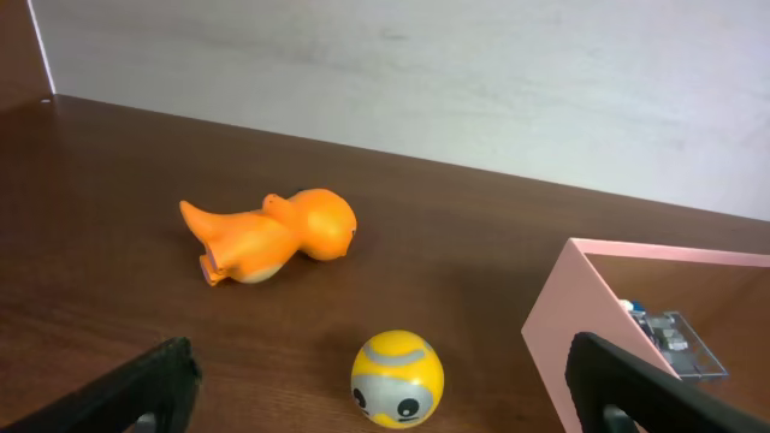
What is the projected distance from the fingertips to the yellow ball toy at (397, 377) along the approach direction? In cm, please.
around 9.1 centimeters
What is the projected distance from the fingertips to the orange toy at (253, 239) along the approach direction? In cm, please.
around 19.6 centimeters
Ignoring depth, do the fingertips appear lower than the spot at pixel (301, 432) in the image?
no
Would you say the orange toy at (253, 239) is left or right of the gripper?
left
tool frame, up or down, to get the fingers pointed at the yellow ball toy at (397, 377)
down
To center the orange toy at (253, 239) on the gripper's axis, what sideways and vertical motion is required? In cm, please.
left by 10.5 centimeters, down by 7.8 centimeters
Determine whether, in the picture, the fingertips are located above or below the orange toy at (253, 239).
below
